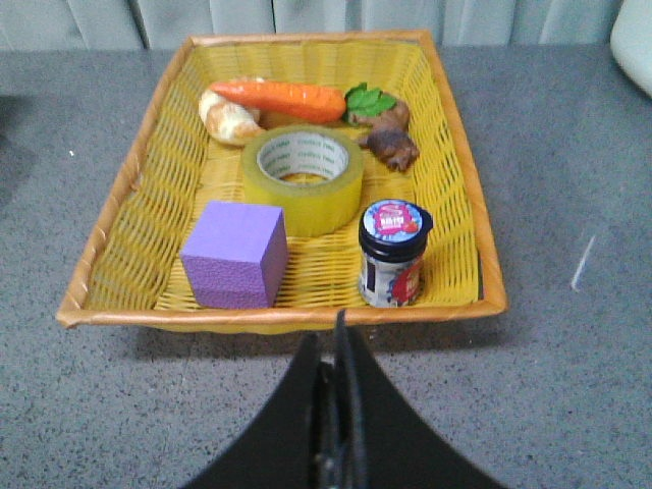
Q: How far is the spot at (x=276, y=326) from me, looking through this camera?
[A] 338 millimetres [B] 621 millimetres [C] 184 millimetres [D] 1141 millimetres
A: [A] 338 millimetres
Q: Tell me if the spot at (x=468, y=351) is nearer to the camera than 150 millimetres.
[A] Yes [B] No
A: [B] No
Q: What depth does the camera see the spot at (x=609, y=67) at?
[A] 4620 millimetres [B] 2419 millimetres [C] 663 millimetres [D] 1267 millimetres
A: [C] 663 millimetres
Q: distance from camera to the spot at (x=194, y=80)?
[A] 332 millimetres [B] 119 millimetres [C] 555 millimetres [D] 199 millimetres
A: [C] 555 millimetres
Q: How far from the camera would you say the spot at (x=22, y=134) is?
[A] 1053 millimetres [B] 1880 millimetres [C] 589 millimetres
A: [C] 589 millimetres
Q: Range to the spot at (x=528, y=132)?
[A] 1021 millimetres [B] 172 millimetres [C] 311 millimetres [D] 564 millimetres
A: [D] 564 millimetres
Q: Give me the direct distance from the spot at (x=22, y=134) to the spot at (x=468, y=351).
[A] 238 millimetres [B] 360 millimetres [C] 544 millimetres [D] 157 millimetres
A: [C] 544 millimetres
